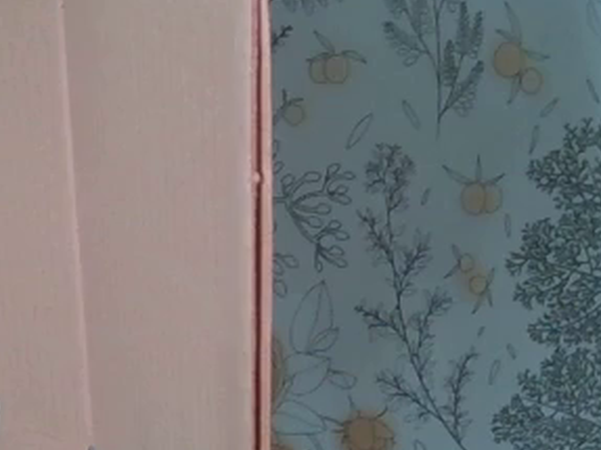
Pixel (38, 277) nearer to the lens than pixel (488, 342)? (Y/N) Y
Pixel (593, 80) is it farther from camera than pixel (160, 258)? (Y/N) Y
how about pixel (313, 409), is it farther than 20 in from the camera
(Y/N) N
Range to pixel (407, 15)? about 11.0 in
